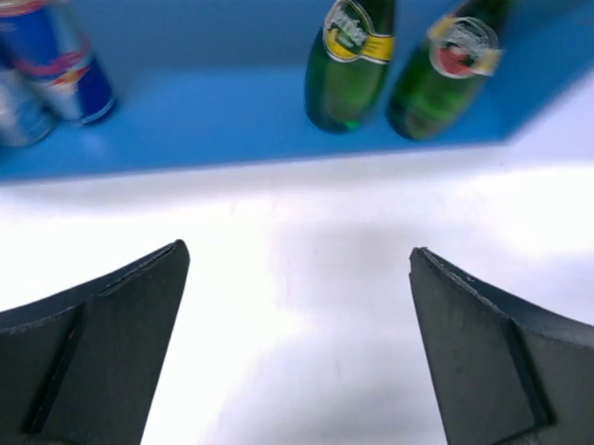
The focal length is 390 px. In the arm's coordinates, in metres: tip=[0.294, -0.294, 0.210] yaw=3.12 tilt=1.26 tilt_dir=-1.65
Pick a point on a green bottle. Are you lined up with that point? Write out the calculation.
Green bottle: at (351, 52)
Where the gripper would land, going straight down: (260, 313)
Offset right in the image ≈ 0.047 m
Offset up in the image ≈ 0.177 m
Image right, in the arm's axes = (cos(yaw), sin(yaw)) = (cos(3.12), sin(3.12)) = (-1.000, 0.022)
Image up, in the arm's axes = (-sin(yaw), cos(yaw)) = (-0.022, -1.000)
Move = offset right × image right + offset up × image up = 0.047 × (-1.000, 0.022) + 0.177 × (-0.022, -1.000) = (-0.051, -0.176) m
New position = tip + move = (0.294, -0.294) + (-0.051, -0.176) = (0.243, -0.470) m
Length of the move = √((-0.051)² + (-0.176)²) = 0.183 m
Lined up (within 0.02 m)? 0.183 ≥ 0.02, so no
